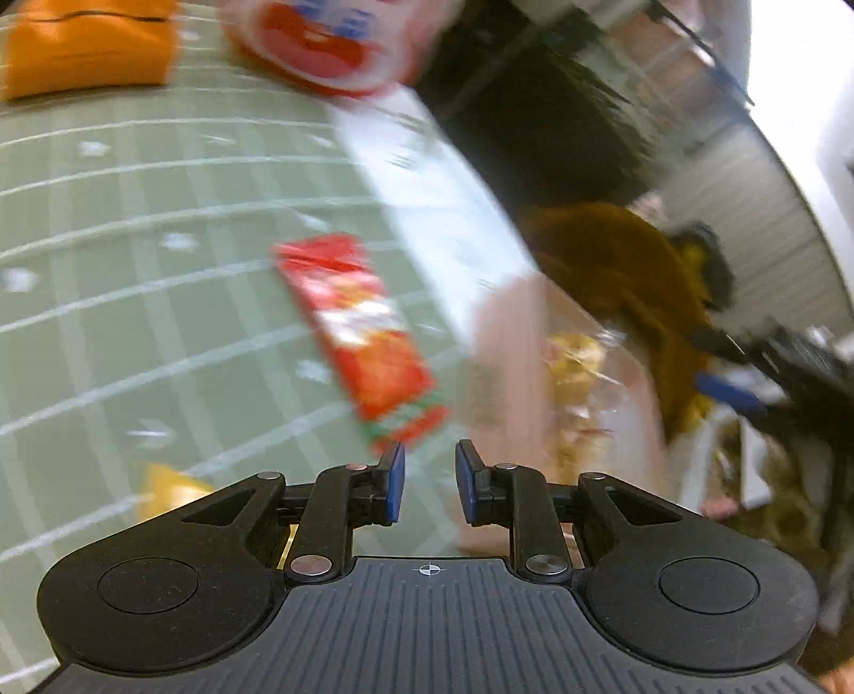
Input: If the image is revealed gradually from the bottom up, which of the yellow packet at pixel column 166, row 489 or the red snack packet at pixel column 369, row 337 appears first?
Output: the yellow packet
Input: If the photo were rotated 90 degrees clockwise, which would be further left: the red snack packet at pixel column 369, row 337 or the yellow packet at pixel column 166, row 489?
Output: the yellow packet
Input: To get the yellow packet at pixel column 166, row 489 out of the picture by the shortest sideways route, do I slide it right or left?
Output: left
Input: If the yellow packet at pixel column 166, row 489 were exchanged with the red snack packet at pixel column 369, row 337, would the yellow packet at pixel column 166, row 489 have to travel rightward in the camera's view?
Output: yes
